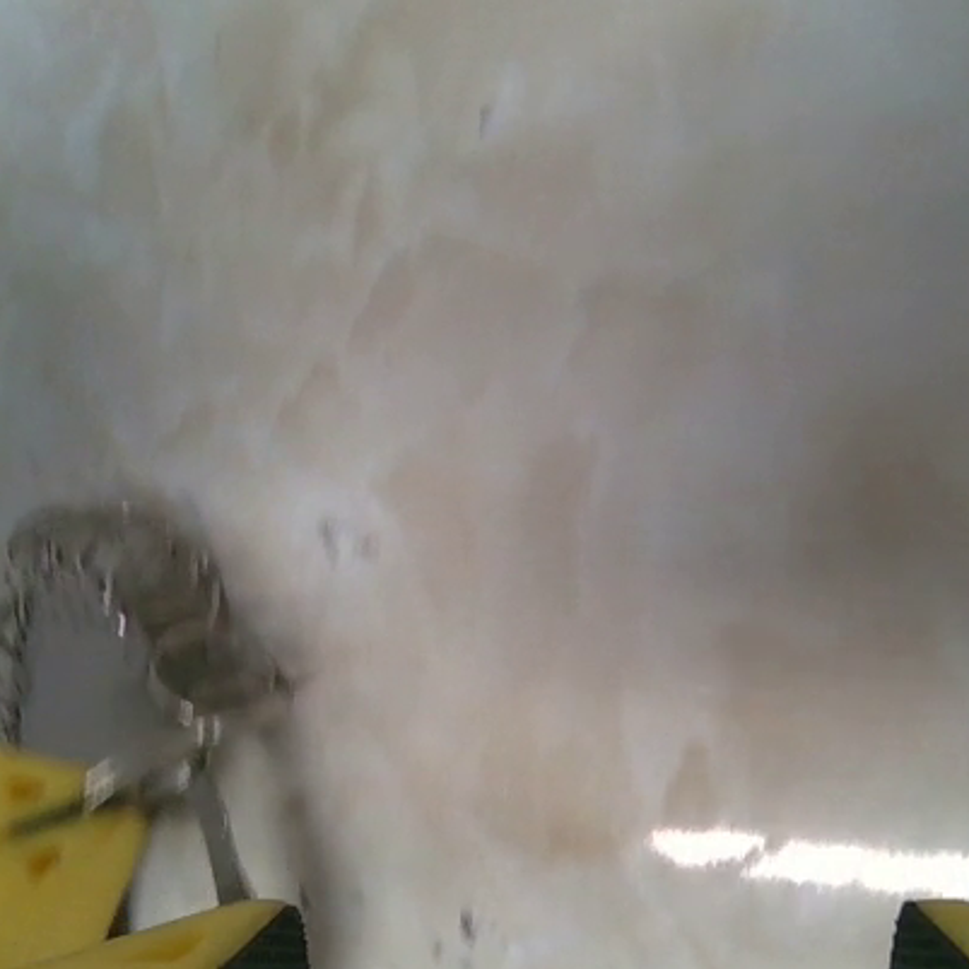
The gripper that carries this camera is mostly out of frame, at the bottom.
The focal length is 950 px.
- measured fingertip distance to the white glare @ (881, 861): 4.4 centimetres
